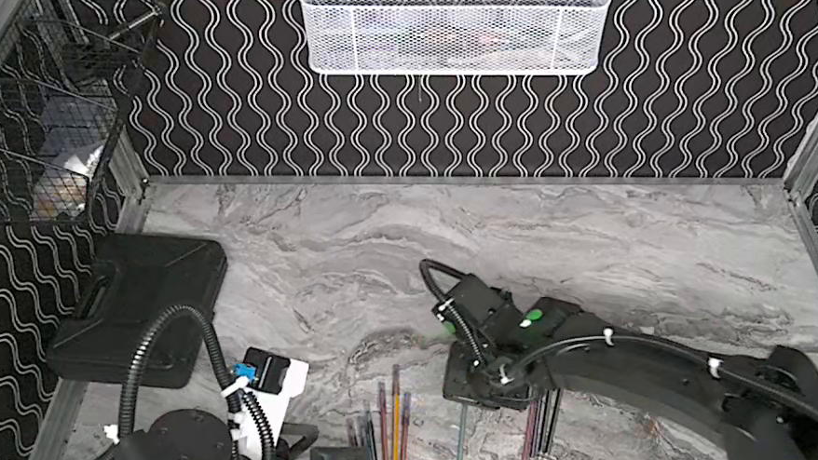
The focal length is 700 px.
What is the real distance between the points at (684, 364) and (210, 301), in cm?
71.2
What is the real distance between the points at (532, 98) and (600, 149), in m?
0.169
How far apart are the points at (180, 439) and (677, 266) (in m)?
0.871
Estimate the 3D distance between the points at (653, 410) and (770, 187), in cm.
82.3
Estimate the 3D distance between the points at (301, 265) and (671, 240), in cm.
60.9
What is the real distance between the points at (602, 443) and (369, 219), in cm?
51.9
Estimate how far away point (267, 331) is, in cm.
103.2
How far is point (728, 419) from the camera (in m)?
0.505
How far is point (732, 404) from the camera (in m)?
0.506
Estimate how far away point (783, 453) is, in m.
0.494
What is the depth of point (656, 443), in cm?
93.0
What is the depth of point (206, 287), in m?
1.031
